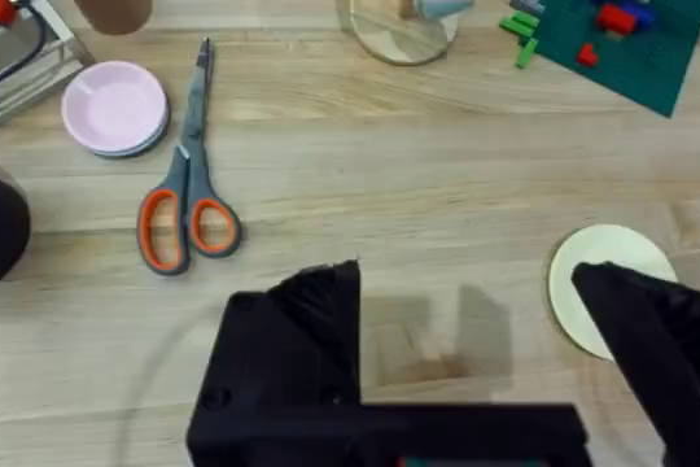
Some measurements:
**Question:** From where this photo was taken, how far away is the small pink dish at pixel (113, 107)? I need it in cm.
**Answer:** 39.0

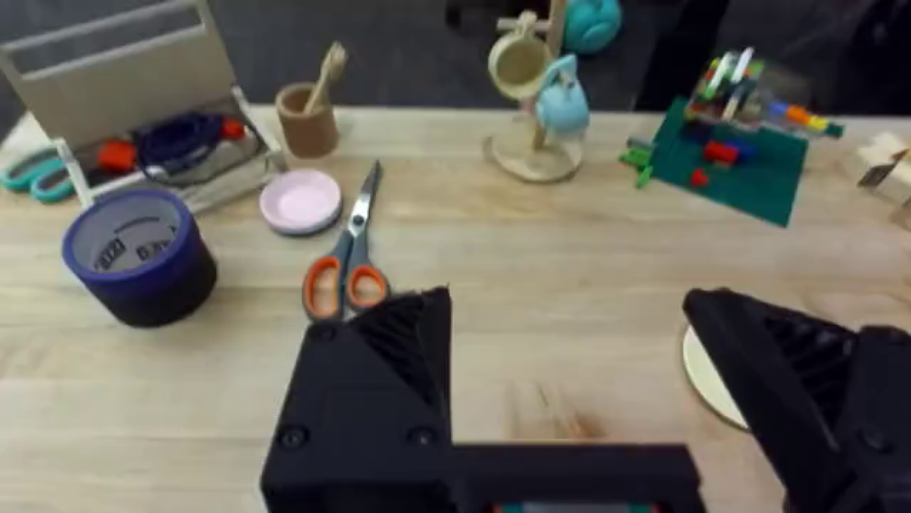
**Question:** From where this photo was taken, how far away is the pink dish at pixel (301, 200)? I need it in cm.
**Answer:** 53.0

